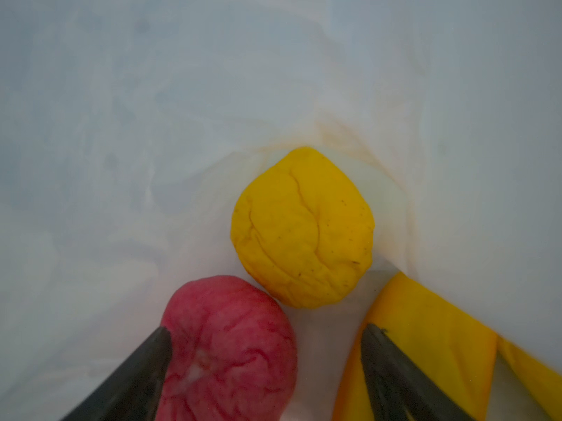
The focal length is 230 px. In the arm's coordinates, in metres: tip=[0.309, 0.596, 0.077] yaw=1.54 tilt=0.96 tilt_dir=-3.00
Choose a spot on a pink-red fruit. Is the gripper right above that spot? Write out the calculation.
Pink-red fruit: pixel (229, 346)
Where the gripper would land: (262, 338)
Gap right in the image ~ -0.013 m
Gap up in the image ~ -0.002 m
Image right, in the arm's axes = (cos(yaw), sin(yaw)) = (cos(1.54), sin(1.54)) = (0.031, 1.000)
Image up, in the arm's axes = (-sin(yaw), cos(yaw)) = (-1.000, 0.031)
Move = gap right * image right + gap up * image up = -0.013 * (0.031, 1.000) + (-0.002) * (-1.000, 0.031) = (0.002, -0.013) m
Target = tip + move = (0.309, 0.596) + (0.002, -0.013) = (0.311, 0.583) m
Distance to move = sqrt(0.002**2 + (-0.013)**2) = 0.013 m
Lined up (within 0.02 m)? 0.013 < 0.02, so yes
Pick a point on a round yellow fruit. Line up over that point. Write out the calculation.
Round yellow fruit: pixel (303, 225)
Where the gripper would land: (262, 338)
Gap right in the image ~ 0.020 m
Gap up in the image ~ 0.042 m
Image right, in the arm's axes = (cos(yaw), sin(yaw)) = (cos(1.54), sin(1.54)) = (0.031, 1.000)
Image up, in the arm's axes = (-sin(yaw), cos(yaw)) = (-1.000, 0.031)
Move = gap right * image right + gap up * image up = 0.020 * (0.031, 1.000) + 0.042 * (-1.000, 0.031) = (-0.041, 0.021) m
Target = tip + move = (0.309, 0.596) + (-0.041, 0.021) = (0.268, 0.617) m
Distance to move = sqrt((-0.041)**2 + 0.021**2) = 0.046 m
Lined up already (within 0.02 m)? 0.046 >= 0.02, so no
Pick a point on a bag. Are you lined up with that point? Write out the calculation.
Bag: pixel (92, 146)
Where the gripper would land: (262, 338)
Gap right in the image ~ -0.189 m
Gap up in the image ~ 0.163 m
Image right, in the arm's axes = (cos(yaw), sin(yaw)) = (cos(1.54), sin(1.54)) = (0.031, 1.000)
Image up, in the arm's axes = (-sin(yaw), cos(yaw)) = (-1.000, 0.031)
Move = gap right * image right + gap up * image up = -0.189 * (0.031, 1.000) + 0.163 * (-1.000, 0.031) = (-0.169, -0.184) m
Target = tip + move = (0.309, 0.596) + (-0.169, -0.184) = (0.140, 0.412) m
Distance to move = sqrt((-0.169)**2 + (-0.184)**2) = 0.250 m
Lined up (within 0.02 m)? 0.250 >= 0.02, so no
